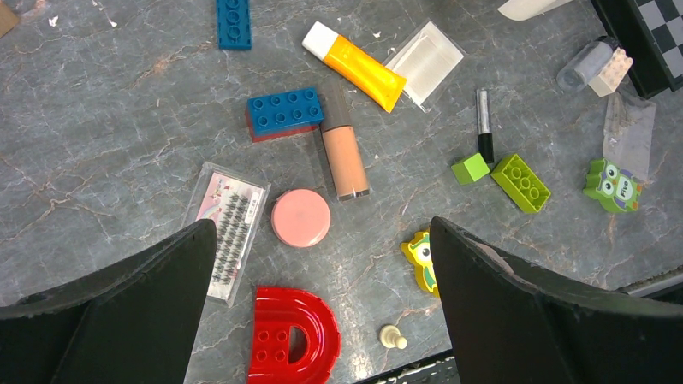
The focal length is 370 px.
**If I drag the pink disc straight toward the green cube @ (470, 169), which way does it move in the image, right or left?
1) left
2) right**
2

**After turning the printed photo 180 degrees, which side of the pink disc is the green cube @ (470, 169) on, left or right?
1) right
2) left**
2

